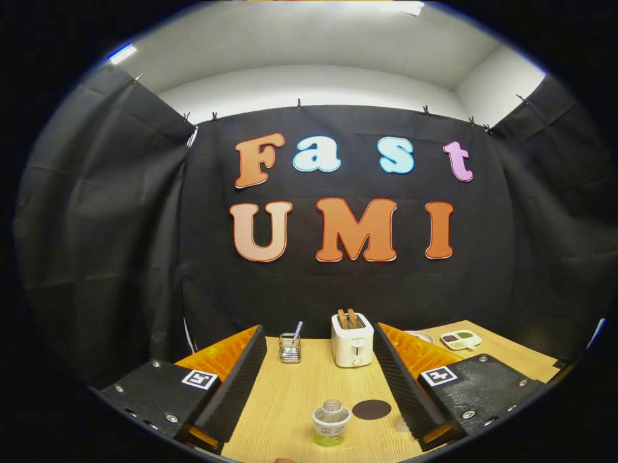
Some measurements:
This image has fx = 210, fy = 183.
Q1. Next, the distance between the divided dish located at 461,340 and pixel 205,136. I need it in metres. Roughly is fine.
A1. ~1.76m.

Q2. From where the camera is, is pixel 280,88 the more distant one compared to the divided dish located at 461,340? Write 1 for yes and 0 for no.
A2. 1

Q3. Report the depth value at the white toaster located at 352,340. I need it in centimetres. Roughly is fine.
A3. ~53cm.

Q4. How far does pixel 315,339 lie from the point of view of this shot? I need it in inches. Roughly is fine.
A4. ~30in.

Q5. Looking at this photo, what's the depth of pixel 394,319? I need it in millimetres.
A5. ~824mm.

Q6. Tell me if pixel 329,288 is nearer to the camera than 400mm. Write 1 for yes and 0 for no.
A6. 0

